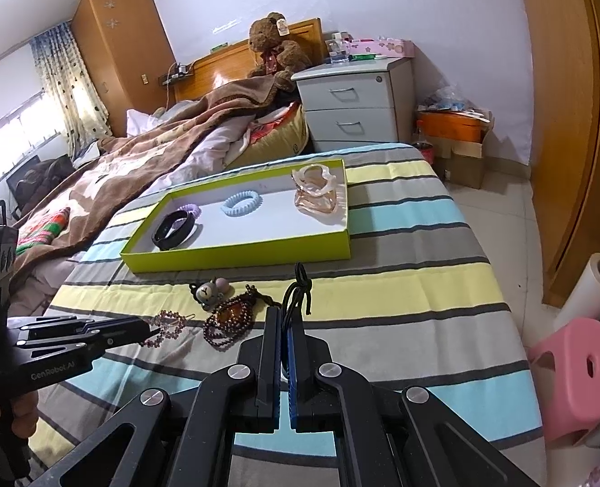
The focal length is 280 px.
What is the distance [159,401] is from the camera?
0.060m

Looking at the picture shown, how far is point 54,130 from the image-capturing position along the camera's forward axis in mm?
1768

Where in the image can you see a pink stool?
(576, 363)

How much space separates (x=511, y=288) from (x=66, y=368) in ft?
3.295

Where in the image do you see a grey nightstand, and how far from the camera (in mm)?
(357, 106), 955 mm

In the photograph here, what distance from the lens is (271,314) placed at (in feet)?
0.363

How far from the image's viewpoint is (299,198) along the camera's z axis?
32.5cm

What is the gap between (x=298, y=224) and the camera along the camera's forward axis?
31.5 cm

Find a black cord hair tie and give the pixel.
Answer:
(298, 290)

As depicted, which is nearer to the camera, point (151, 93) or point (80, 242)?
point (80, 242)

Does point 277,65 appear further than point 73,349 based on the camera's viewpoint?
Yes

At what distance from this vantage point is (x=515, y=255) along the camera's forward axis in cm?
77.7

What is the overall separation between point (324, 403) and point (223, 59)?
205.5 cm

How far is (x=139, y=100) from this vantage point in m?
1.782

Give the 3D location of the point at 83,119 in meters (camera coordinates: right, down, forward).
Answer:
(-2.108, -1.245, 1.937)

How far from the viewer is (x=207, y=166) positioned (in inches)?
31.38

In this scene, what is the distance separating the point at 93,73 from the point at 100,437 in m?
3.040

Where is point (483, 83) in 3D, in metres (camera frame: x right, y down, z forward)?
(0.875, -0.743, 0.938)

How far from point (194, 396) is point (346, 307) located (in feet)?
0.537

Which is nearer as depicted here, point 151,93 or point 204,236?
point 204,236

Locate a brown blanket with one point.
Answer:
(173, 141)
